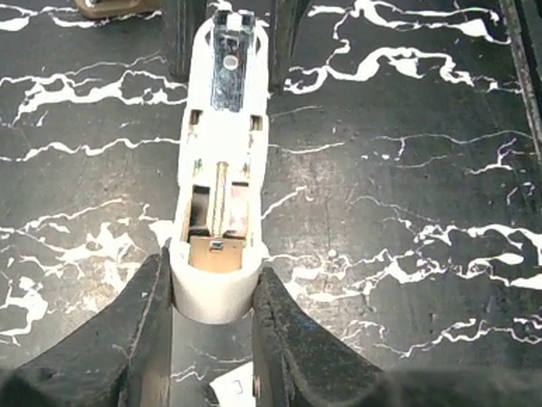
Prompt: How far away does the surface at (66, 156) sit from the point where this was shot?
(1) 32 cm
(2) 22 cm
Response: (1) 32 cm

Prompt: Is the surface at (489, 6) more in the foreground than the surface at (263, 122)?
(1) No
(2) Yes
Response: (1) No

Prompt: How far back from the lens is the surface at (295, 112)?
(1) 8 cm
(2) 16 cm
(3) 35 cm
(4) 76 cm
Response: (3) 35 cm

